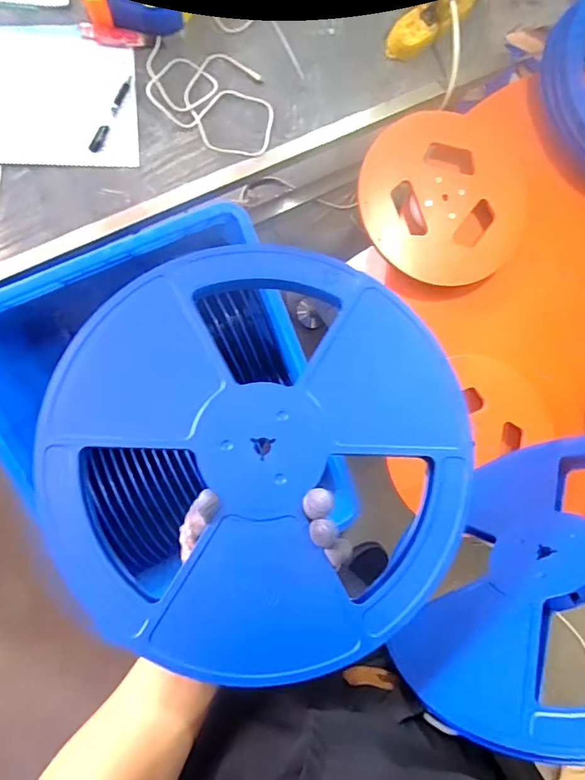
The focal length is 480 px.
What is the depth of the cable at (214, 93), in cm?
78.5
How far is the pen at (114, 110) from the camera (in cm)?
75.8
